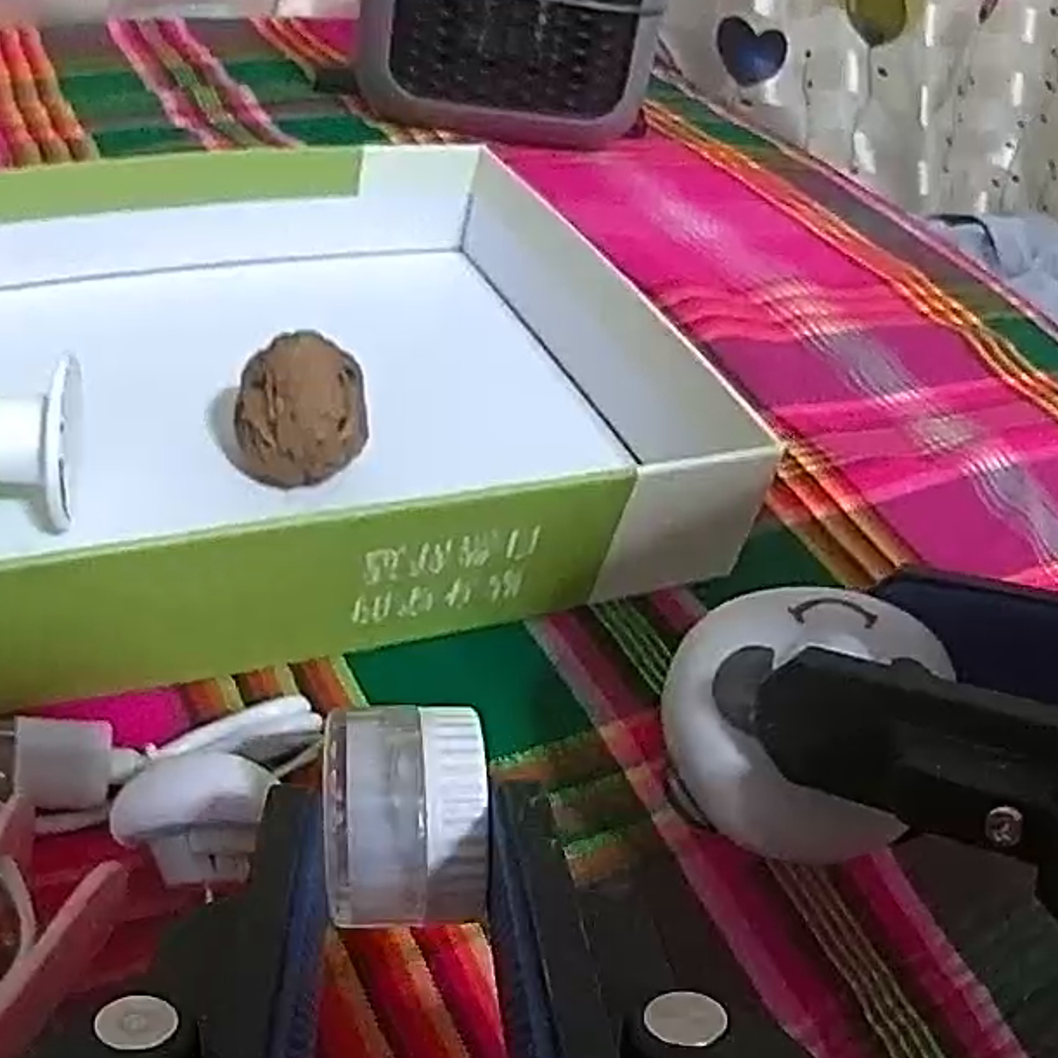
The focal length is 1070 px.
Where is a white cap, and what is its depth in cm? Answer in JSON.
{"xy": [404, 818], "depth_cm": 11.4}
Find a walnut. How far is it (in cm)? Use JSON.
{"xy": [303, 412], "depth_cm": 21.1}
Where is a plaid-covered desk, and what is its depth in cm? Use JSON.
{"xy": [1010, 407], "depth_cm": 30.3}
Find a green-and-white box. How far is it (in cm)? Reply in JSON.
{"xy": [58, 606], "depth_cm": 15.7}
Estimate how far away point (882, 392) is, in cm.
29.6
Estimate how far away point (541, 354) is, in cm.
27.6
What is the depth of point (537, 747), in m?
0.181
